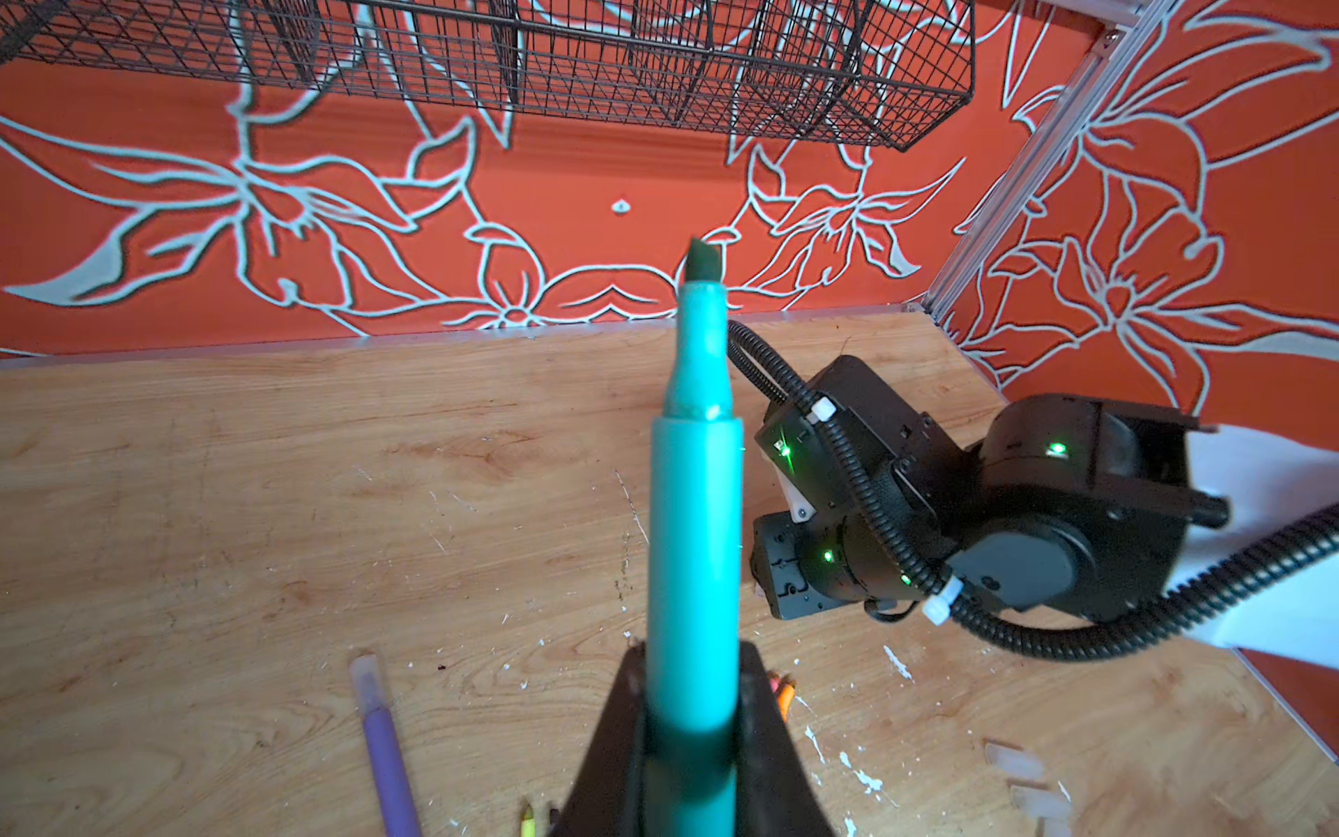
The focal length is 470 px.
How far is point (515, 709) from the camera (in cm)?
32.4
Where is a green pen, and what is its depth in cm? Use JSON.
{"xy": [695, 521], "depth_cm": 6.8}
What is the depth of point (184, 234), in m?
0.402
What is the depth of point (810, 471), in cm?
23.9
